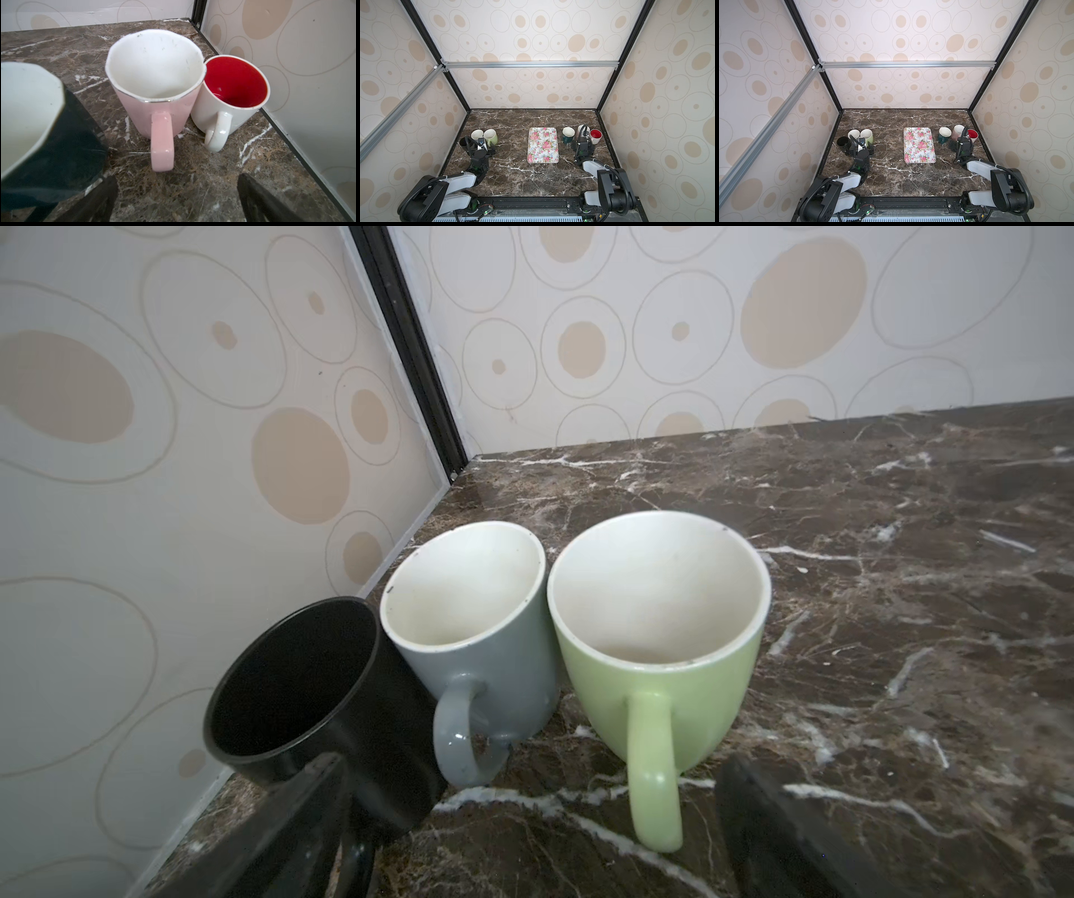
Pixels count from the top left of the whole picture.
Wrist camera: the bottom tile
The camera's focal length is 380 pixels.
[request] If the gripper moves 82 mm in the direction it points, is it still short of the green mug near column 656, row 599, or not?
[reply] yes
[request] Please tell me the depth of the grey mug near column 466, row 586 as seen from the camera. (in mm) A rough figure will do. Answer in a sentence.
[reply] The distance between the lens and the grey mug near column 466, row 586 is 216 mm.
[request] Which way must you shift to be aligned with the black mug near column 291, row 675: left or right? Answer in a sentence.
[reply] To center on the black mug near column 291, row 675, the arm must translate left.
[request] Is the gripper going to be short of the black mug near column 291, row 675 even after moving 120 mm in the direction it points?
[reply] no
